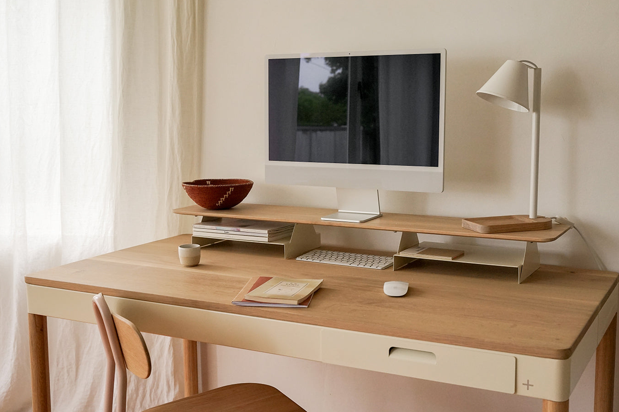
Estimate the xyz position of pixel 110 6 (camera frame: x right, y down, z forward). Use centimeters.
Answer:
(-72, -72, 215)

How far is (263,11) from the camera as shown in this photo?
2128mm

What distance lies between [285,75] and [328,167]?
1.09 ft

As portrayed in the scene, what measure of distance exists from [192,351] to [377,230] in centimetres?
85

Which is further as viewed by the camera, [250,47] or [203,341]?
[250,47]

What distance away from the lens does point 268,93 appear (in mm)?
1946

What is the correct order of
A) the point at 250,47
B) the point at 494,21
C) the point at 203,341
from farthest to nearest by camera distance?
the point at 250,47, the point at 494,21, the point at 203,341

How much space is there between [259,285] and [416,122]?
65 centimetres

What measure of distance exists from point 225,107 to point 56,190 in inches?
27.6

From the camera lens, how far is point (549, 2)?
5.58ft

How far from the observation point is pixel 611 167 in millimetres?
1681

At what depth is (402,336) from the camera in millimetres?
1254

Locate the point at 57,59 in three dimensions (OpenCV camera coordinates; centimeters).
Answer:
(-91, -53, 216)

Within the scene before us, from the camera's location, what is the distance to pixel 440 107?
5.49ft

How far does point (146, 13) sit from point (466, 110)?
1.23 metres

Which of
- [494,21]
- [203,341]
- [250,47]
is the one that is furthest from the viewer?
[250,47]

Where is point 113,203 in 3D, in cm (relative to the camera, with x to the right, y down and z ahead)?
(-73, -1, 224)

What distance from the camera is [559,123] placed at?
1730 millimetres

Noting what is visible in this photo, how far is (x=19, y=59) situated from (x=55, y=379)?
119cm

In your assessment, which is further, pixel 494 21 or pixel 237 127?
pixel 237 127

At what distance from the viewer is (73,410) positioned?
2263 mm

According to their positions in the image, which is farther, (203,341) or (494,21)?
(494,21)

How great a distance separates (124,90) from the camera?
2.20 meters
